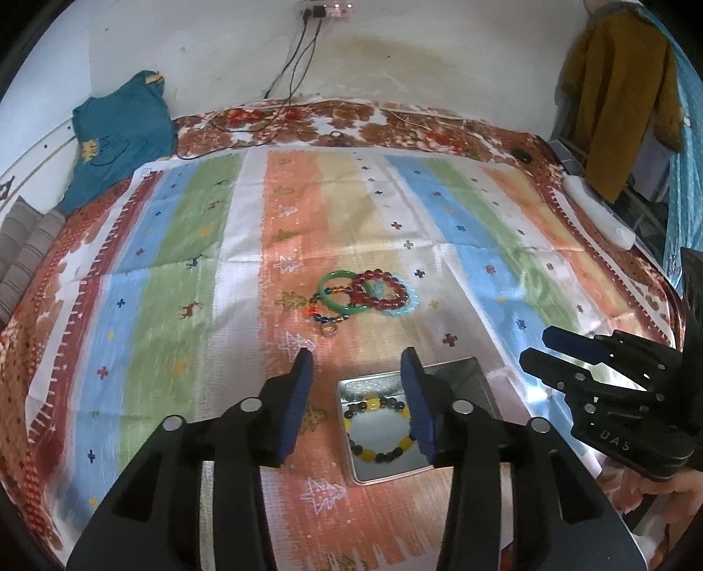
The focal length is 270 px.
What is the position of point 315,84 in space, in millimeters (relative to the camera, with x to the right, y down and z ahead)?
(-146, -739, 760)

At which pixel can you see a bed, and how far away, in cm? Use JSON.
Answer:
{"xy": [131, 272], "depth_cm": 32.2}

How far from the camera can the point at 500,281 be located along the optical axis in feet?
1.36

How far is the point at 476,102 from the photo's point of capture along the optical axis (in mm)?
856

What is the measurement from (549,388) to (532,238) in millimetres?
384

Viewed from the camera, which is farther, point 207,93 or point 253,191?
point 207,93

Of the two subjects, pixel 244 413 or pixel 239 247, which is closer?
pixel 244 413

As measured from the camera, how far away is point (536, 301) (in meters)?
0.40

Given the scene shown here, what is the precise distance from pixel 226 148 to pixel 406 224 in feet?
1.78

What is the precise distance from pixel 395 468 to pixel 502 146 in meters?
1.13

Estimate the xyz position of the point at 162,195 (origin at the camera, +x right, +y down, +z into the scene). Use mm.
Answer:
(-435, -212, 464)

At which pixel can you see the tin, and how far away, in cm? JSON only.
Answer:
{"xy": [465, 374], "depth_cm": 25.1}

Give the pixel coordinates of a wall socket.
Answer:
(330,7)

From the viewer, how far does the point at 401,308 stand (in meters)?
0.35

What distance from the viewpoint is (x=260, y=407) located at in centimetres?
7.7

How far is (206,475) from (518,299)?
0.49 meters

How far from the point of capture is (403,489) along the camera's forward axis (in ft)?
0.67

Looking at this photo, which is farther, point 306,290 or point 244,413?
point 306,290

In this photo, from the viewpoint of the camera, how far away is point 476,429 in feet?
0.21

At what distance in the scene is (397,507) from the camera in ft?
0.62
